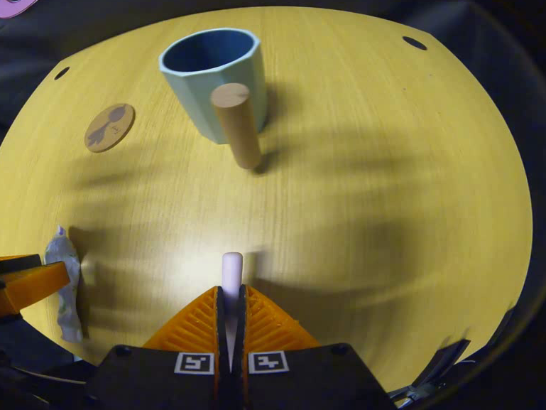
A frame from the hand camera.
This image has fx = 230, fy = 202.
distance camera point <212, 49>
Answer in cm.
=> Looks like 15.1 cm.
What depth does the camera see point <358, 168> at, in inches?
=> Approximately 7.8 in.
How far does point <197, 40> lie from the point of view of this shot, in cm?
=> Depth: 13.6 cm.
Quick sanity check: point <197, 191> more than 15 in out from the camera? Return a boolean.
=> false
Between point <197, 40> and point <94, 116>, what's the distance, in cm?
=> roughly 21.5 cm
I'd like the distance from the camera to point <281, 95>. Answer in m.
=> Its depth is about 0.222 m.
